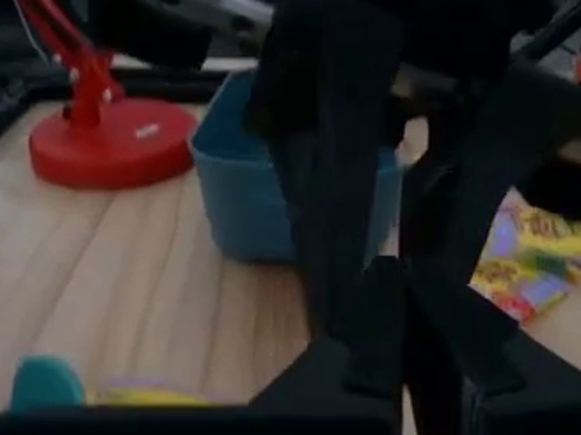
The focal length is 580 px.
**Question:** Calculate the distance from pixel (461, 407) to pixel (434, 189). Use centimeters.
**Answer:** Best guess: 9.5 cm.

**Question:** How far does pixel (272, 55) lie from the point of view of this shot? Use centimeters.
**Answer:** Maybe 14.9 cm.

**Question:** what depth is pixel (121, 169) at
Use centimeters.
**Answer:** Close to 47.1 cm.

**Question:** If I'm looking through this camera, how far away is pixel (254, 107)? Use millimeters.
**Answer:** 167 mm, roughly.

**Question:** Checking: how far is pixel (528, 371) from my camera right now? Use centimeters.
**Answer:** The depth is 6.2 cm.

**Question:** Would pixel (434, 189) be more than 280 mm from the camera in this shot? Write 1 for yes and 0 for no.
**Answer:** 0

